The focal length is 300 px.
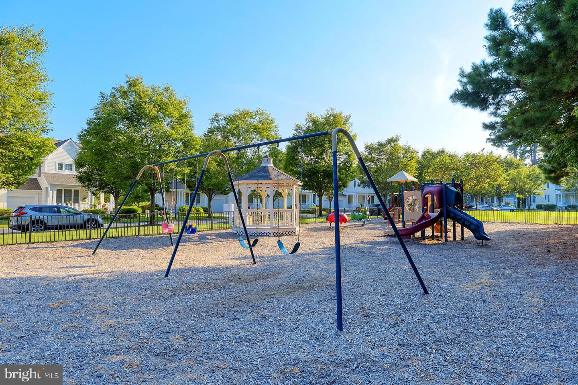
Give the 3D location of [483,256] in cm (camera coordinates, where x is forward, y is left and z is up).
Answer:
(969, -630, -206)

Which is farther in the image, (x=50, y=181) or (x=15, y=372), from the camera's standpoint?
(x=50, y=181)

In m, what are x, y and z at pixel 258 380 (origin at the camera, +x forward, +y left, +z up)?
(2.82, 0.29, -1.77)

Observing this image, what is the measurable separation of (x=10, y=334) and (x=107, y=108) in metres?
19.7

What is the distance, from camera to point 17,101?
16797 millimetres

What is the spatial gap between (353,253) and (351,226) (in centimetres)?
1118

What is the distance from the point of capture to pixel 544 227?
19.4m

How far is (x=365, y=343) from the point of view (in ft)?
11.8

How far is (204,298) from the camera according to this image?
5.37m

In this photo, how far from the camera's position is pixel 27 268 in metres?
7.80

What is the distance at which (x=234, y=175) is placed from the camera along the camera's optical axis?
29969mm

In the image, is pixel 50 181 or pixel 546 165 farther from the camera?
pixel 50 181

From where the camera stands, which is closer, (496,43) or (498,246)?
(496,43)

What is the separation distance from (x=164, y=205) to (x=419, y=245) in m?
10.1

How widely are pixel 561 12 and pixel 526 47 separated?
130cm

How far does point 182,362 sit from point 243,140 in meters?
27.1

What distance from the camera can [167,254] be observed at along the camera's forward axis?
32.6 feet

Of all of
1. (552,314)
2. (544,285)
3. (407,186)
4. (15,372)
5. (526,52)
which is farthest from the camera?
(407,186)

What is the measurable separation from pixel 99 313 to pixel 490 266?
902 centimetres

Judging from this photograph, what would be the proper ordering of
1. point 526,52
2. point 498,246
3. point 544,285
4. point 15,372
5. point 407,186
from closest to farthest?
point 15,372 < point 544,285 < point 526,52 < point 498,246 < point 407,186

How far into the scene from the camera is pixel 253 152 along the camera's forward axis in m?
29.9

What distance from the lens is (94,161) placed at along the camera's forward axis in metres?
19.5

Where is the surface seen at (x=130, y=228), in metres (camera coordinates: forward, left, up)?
(18.55, 9.85, -2.25)
